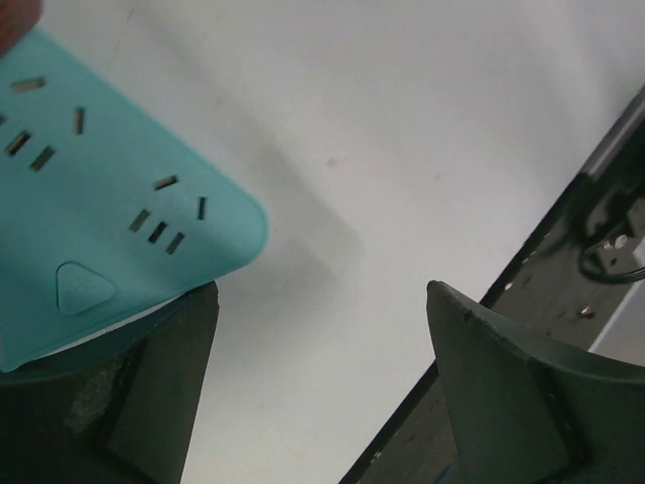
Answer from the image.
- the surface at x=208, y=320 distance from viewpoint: 14 centimetres
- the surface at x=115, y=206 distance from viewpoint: 11 centimetres
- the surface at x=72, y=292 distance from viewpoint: 11 centimetres
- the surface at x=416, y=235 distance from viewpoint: 21 centimetres
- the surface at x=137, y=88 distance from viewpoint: 14 centimetres
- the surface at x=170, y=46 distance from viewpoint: 14 centimetres
